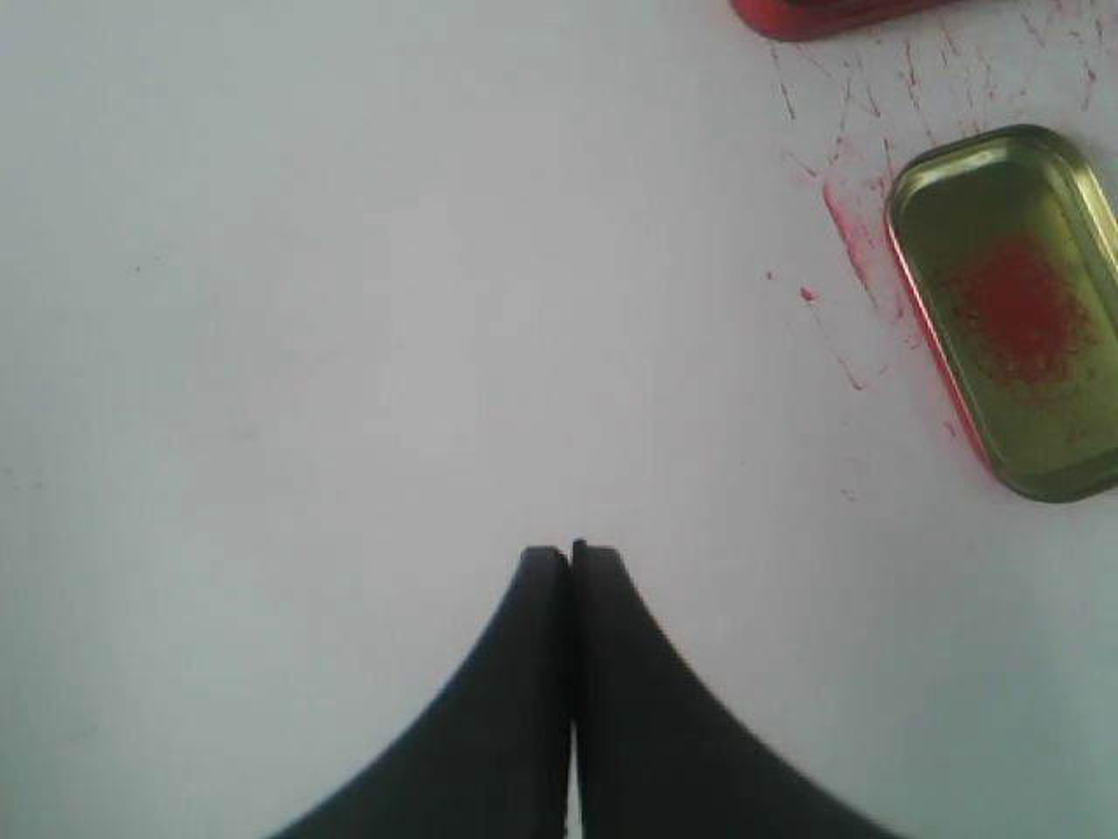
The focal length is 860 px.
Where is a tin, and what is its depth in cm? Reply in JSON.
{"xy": [1003, 231], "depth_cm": 32.6}
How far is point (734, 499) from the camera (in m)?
0.30
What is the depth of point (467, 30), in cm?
32.3
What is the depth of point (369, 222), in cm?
30.5
